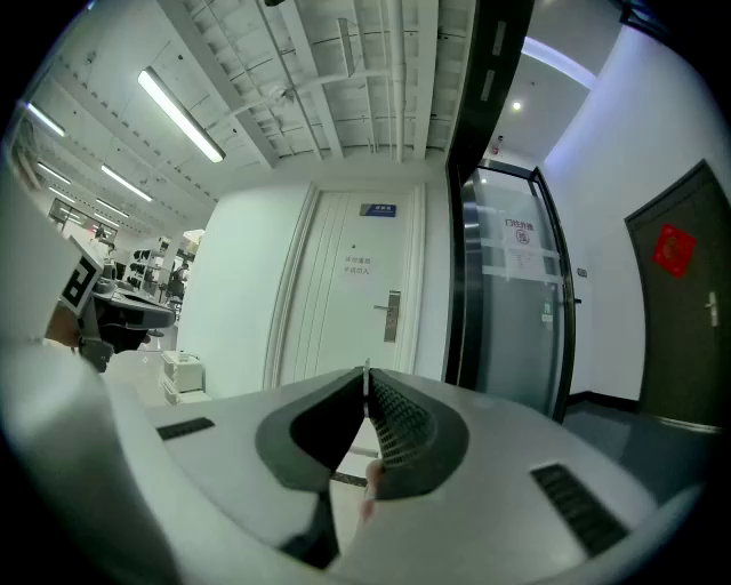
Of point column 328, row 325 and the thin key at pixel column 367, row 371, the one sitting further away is point column 328, row 325.
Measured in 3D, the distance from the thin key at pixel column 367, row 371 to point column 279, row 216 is 173.8 centimeters.
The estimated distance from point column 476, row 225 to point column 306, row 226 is 133.5 centimeters.
